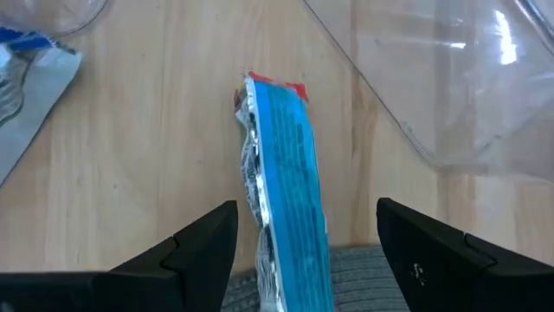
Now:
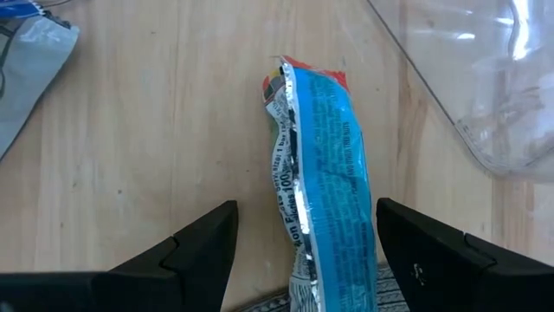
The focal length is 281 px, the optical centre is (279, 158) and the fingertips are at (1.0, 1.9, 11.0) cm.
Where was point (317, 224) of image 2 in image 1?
[274, 209]
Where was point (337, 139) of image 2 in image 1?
[292, 138]
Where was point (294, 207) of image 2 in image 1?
[257, 196]
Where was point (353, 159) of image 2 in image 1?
[305, 154]
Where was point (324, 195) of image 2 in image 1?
[281, 185]
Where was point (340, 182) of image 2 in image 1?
[295, 174]
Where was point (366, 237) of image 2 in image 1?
[316, 218]
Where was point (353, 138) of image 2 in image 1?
[305, 138]
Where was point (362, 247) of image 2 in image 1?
[312, 225]
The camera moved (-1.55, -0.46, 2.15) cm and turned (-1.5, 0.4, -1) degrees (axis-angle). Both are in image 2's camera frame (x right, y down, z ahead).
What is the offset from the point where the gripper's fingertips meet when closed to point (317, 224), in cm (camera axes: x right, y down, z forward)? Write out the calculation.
Match in image 1: (274, 209)
Lens distortion: small
Without the rotation = (274, 209) rotated by (1.5, -0.4, 1) degrees = (271, 201)
Parallax in x = 271 − 317 = -46 px
Pixels from centre = 271 − 279 = -8 px
Depth = (focal length × move right − pixels from centre × move ahead) / parallax = (281 × (-1.55) − (-8) × 2.15) / (-46) = (-435.55 − (-17.2)) / (-46) = -418.35 / (-46) = 9.1 cm
Right of the camera = (x − centre x) × depth / focal length = (317 − 279) × 9.1 / 281 = 1.2 cm
Down from the camera = (y − centre y) × depth / focal length = (224 − 158) × 9.1 / 281 = 2.1 cm
Offset = (right, down, depth) − fingertips = (1.2, 2.1, 9.1) − (1.0, 1.9, 11.0) = (0.2, 0.2, -1.9) cm
Would the fingertips close on that exact spot? yes
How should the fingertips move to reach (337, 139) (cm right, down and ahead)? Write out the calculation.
Match in image 1: (292, 138)
Lens distortion: small
Without the rotation = (292, 138) rotated by (1.5, -0.4, 1) degrees = (290, 131)
Parallax in x = 290 − 337 = -47 px
Pixels from centre = 290 − 279 = 11 px
Depth = (focal length × move right − pixels from centre × move ahead) / parallax = (281 × (-1.55) − 11 × 2.15) / (-47) = (-435.55 − 23.65) / (-47) = -459.2 / (-47) = 9.8 cm
Right of the camera = (x − centre x) × depth / focal length = (337 − 279) × 9.8 / 281 = 2.0 cm
Down from the camera = (y − centre y) × depth / focal length = (139 − 158) × 9.8 / 281 = -0.7 cm
Offset = (right, down, depth) − fingertips = (2.0, -0.7, 9.8) − (1.0, 1.9, 11.0) = (1.0, -2.6, -1.2) cm
Would the fingertips close on that exact spot? no
